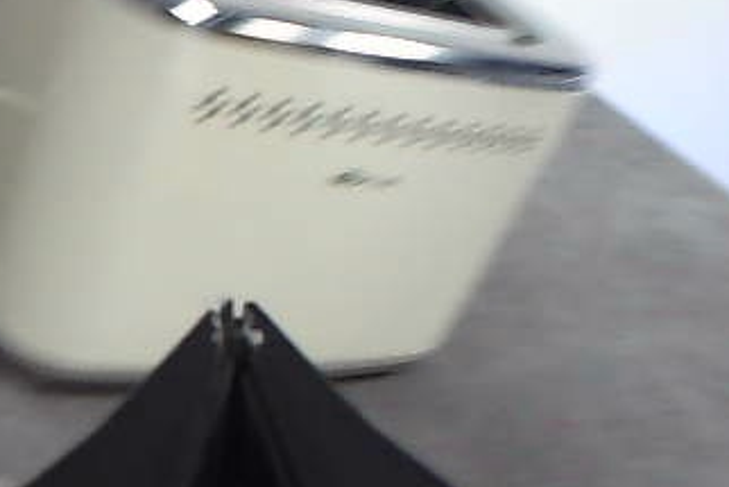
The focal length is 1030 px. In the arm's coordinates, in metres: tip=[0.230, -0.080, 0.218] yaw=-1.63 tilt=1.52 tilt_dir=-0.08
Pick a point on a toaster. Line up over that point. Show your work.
Toaster: at (263, 164)
Going straight down, the gripper lands: below the image
Error right in the image ≈ 0.038 m
Error up in the image ≈ 0.230 m
Image right, in the arm's axes = (cos(yaw), sin(yaw)) = (cos(-1.63), sin(-1.63)) = (-0.059, -0.998)
Image up, in the arm's axes = (-sin(yaw), cos(yaw)) = (0.998, -0.059)
Move = error right × image right + error up × image up = 0.038 × (-0.059, -0.998) + 0.230 × (0.998, -0.059) = (0.227, -0.051) m
Goal = tip + move = (0.230, -0.080) + (0.227, -0.051) = (0.457, -0.131) m
Distance to move = √(0.227² + (-0.051)²) = 0.233 m
Lined up to begin with (within 0.02 m)? 0.233 ≥ 0.02, so no
